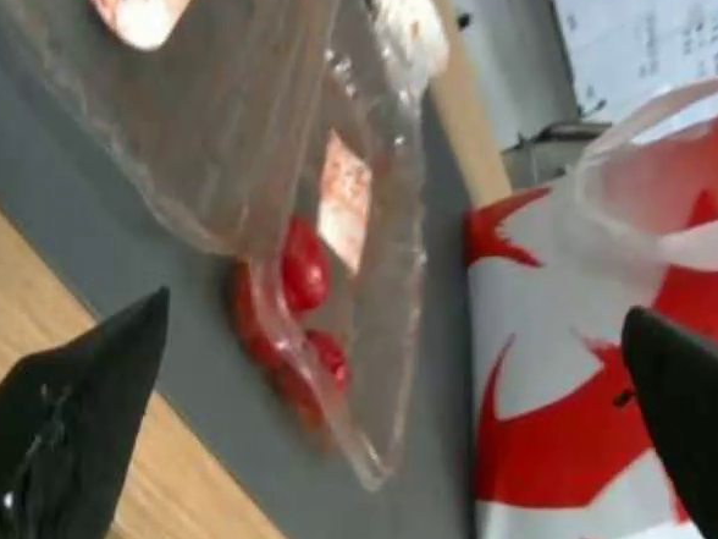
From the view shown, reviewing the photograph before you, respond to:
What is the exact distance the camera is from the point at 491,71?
3325 millimetres

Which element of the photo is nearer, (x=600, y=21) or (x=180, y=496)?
(x=180, y=496)

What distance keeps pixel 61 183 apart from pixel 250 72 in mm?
114

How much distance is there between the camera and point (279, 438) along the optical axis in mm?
229

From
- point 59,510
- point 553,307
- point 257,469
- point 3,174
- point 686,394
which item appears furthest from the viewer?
point 553,307

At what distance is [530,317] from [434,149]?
0.15 meters

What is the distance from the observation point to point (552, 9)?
2.96 m

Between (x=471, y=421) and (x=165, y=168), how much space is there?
1.033ft

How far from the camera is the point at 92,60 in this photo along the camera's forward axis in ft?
0.60

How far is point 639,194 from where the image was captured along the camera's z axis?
407mm

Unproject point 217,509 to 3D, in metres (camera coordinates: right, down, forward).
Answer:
(-0.047, 0.060, 0.192)

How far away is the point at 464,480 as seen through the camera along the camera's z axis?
0.41m

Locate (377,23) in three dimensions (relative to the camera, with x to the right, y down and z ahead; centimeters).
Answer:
(1.3, -12.8, 42.5)

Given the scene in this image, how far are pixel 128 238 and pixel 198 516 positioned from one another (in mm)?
69

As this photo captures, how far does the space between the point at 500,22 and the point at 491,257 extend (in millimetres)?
2890

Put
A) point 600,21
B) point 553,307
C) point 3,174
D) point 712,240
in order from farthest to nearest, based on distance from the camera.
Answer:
point 600,21
point 553,307
point 712,240
point 3,174

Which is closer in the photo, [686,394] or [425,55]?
[686,394]

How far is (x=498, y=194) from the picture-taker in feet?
2.58

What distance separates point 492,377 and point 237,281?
0.27m

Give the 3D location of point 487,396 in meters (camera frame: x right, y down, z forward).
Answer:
(0.094, 0.070, 0.429)

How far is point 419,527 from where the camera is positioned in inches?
12.84

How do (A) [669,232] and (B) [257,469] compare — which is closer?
(B) [257,469]

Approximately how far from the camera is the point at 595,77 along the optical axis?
3.13m
